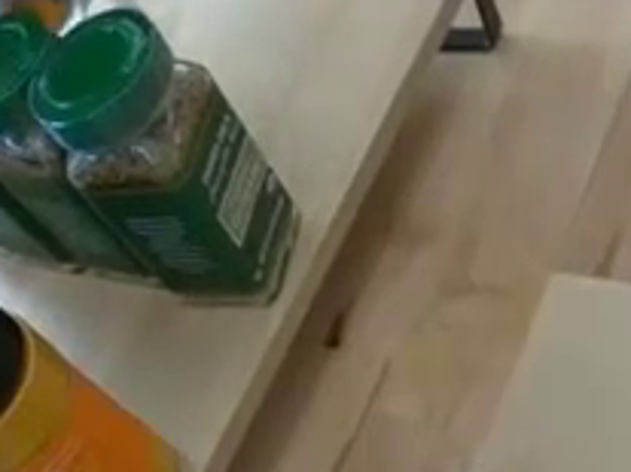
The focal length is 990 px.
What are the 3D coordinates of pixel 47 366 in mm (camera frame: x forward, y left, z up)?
(267, 75, -36)

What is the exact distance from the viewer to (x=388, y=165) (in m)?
0.432

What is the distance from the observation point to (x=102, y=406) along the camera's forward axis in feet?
0.957

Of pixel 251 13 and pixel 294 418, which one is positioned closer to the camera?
pixel 294 418

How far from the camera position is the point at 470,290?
1.249 feet

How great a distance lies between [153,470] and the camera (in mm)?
311

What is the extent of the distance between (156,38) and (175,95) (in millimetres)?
18

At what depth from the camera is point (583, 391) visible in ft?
1.123

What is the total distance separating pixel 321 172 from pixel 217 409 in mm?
100

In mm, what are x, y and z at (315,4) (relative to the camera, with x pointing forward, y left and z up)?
(436, 2, 96)

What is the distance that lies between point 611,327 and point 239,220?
0.426ft

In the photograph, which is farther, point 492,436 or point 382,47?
point 382,47

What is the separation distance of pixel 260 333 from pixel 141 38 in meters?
0.112

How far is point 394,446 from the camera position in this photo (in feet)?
1.163

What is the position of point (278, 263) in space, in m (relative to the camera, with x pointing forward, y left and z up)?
(0.352, 0.014, -0.010)

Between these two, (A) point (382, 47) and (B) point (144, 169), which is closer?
(B) point (144, 169)

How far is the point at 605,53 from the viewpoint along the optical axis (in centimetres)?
42.3

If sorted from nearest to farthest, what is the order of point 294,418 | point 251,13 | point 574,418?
point 574,418, point 294,418, point 251,13

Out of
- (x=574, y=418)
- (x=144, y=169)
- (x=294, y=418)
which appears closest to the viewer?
(x=144, y=169)

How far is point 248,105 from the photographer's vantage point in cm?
41.8

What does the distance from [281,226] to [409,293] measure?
0.066 metres

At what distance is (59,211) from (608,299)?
0.627 feet

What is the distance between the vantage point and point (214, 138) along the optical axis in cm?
31.1
